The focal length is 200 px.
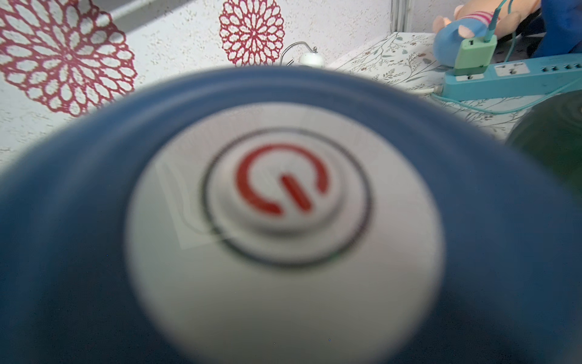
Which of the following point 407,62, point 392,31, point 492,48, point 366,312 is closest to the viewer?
point 366,312

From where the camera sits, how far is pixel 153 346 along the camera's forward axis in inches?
2.38

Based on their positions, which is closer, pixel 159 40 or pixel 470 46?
pixel 470 46

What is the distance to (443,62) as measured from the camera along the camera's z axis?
1.328 feet

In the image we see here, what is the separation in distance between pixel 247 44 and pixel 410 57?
15.17 inches

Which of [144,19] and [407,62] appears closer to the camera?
[144,19]

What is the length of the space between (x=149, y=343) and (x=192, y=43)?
0.513 meters

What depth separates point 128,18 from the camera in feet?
1.230

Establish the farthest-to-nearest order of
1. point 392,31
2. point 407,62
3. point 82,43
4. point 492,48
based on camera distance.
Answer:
point 392,31 → point 407,62 → point 82,43 → point 492,48

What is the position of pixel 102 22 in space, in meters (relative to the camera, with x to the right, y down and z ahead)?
(-0.311, -0.266, 0.364)

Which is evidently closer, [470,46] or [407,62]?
[470,46]

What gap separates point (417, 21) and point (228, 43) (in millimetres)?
560

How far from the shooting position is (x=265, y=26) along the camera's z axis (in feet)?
1.581

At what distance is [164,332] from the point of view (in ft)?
0.218

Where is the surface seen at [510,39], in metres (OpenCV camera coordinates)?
(0.420, -0.235, 0.365)

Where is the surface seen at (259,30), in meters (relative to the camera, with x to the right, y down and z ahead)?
(-0.041, -0.331, 0.479)

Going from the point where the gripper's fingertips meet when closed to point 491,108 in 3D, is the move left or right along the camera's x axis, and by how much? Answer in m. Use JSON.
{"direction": "right", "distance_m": 0.326}

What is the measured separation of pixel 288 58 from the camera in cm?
53.9

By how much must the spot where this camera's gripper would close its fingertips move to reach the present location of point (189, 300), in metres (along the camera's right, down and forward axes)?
(-0.037, -0.003, -0.009)

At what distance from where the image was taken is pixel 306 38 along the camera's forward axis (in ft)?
1.759

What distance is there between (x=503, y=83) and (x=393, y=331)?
1.394 ft

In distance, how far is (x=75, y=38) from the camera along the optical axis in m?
0.358

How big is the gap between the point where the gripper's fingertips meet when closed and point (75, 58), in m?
0.525

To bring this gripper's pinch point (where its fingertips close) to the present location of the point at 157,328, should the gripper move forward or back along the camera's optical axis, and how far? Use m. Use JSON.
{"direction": "back", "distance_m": 0.029}

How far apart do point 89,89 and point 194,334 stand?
51.0 cm

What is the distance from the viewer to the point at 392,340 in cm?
6.7

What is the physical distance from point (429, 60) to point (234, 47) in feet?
1.436
